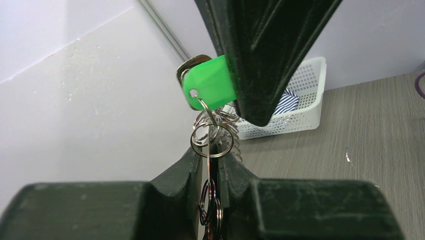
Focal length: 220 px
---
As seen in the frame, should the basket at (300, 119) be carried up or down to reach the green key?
up
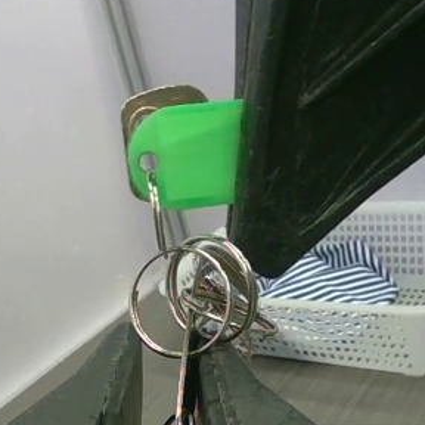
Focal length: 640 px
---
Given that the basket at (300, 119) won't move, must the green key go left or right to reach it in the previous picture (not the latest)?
right
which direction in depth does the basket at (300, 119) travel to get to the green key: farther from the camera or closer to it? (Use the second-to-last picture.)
closer
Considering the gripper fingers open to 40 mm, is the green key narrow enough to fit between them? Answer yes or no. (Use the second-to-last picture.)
yes
